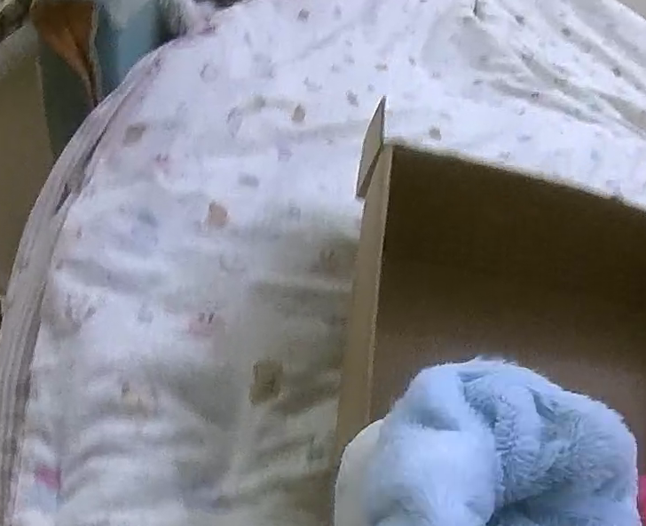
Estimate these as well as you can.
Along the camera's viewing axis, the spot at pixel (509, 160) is 0.61 metres out.
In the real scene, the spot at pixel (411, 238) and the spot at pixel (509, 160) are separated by 0.35 metres, point to point.
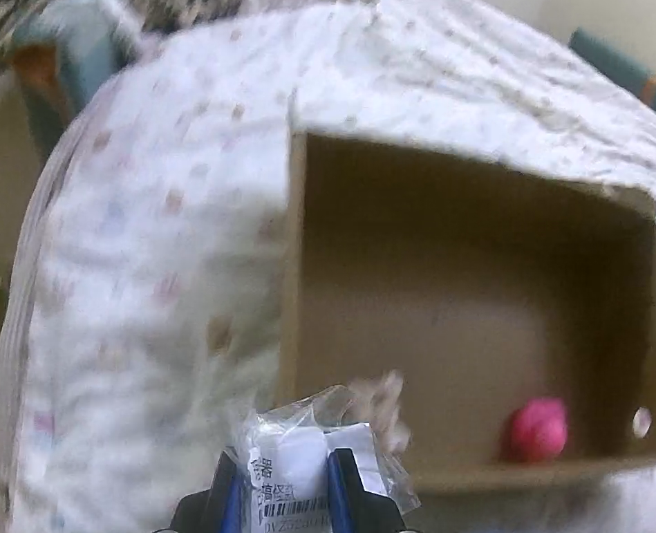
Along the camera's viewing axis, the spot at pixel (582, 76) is 1.00 metres out.
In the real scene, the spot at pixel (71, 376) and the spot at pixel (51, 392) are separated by 0.02 metres, point to point.
